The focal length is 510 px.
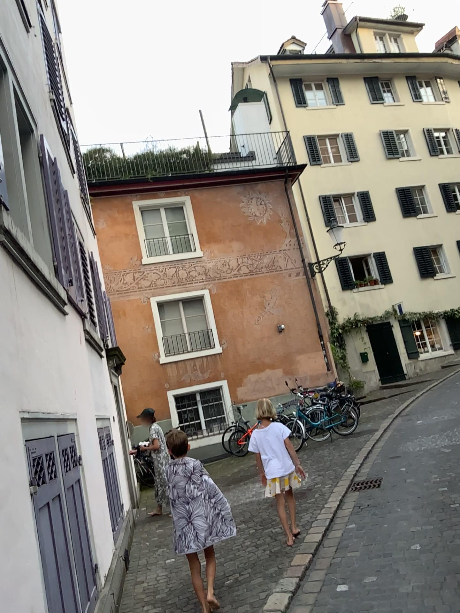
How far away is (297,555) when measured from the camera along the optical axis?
4.21 metres

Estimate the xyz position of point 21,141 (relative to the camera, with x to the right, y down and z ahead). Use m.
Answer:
(-1.52, -1.19, 3.72)

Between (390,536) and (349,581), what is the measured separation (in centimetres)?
77

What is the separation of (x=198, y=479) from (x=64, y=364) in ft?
4.19

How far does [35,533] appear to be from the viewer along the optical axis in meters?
2.26

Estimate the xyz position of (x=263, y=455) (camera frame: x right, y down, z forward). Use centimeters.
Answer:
(30, 139, 473)

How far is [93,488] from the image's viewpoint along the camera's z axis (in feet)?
14.1

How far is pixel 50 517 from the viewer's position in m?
2.63

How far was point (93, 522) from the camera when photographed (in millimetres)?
4027

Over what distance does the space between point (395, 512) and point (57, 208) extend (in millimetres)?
4047

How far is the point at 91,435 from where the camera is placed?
15.5 ft

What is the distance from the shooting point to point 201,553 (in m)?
3.58

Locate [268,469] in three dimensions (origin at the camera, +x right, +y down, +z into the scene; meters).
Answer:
(0.34, 1.51, 4.69)

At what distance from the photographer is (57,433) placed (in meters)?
3.08

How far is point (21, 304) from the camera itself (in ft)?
8.58
